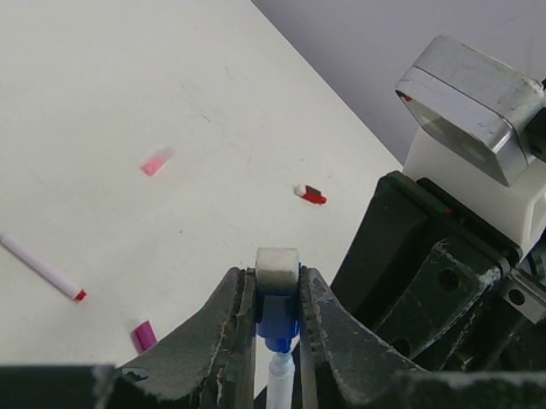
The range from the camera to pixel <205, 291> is 455mm.
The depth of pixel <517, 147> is 154mm.
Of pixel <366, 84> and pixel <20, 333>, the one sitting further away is pixel <366, 84>.
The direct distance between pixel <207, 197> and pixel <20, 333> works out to 224mm.
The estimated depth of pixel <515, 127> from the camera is 147mm.
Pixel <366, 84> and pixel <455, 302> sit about 705mm from each other.
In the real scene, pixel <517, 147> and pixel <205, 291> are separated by 344mm, point to point.
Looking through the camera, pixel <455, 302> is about 173mm away.
